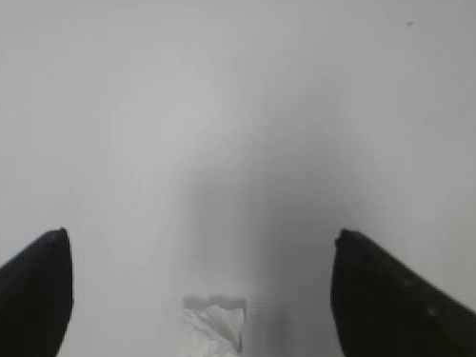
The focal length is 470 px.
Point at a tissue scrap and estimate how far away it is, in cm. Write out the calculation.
Position in the image: (211, 331)
Edge pixels: (181, 345), (240, 345)
Apparent span = 240 − 181 = 59 px
True span ≈ 4.2 cm
Distance from the camera = focal length × true span ÷ apparent span = 470 × 4.2 ÷ 59 = 33.5 cm
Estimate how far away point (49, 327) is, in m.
0.10
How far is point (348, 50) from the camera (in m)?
0.33
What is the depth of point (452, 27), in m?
0.32
